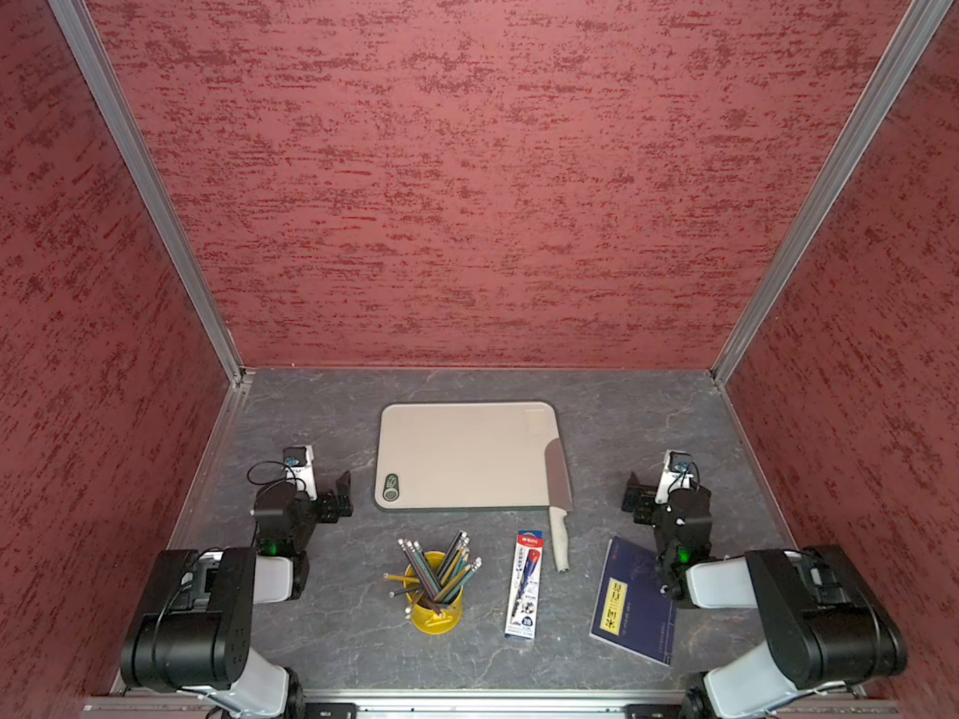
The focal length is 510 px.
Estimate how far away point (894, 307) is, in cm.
78.7
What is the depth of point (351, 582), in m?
0.908
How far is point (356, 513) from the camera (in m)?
0.993
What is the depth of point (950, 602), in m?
0.695
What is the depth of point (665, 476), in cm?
84.0
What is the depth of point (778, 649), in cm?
49.4
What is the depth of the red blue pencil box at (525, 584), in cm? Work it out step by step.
Real size ≈ 19.2 cm
Edge pixels: (519, 638), (531, 530)
Size in pixels = √((531 - 519)² + (638 - 530)²) = 109 px
Distance from the camera = focal length × real size / size in pixels = 510 × 19.2 / 109 = 89.8 cm
